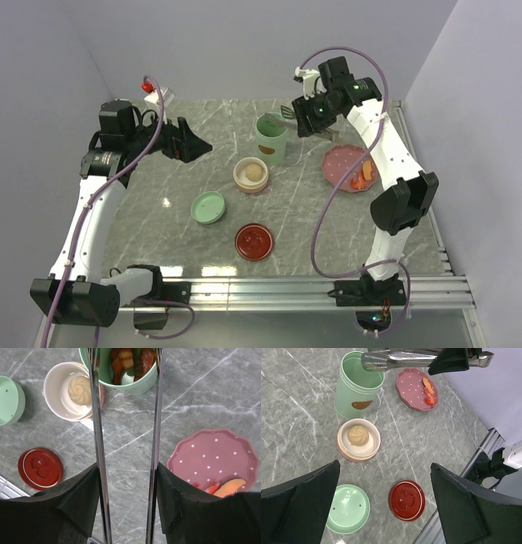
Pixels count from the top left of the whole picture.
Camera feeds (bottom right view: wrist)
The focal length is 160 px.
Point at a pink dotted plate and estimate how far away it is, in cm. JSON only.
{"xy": [410, 387], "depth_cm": 62.8}
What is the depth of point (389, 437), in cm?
52.8
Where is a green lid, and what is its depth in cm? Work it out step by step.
Pixel: (347, 509)
Edges: (343, 533), (356, 486)
Apparent size = √((356 − 343)² + (533 − 486)²) = 49 px
Actual size ≈ 11.3 cm
Distance = focal length × actual size / apparent size = 160 × 11.3 / 49 = 36.9 cm
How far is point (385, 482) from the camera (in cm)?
47.4
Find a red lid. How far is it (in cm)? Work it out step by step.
Pixel: (407, 500)
Edges: (404, 480), (409, 521)
Apparent size = √((409 − 404)² + (521 − 480)²) = 41 px
Actual size ≈ 11.5 cm
Distance = focal length × actual size / apparent size = 160 × 11.5 / 41 = 44.9 cm
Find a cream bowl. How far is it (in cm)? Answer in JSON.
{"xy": [367, 448], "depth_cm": 45.7}
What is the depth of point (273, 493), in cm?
7.3
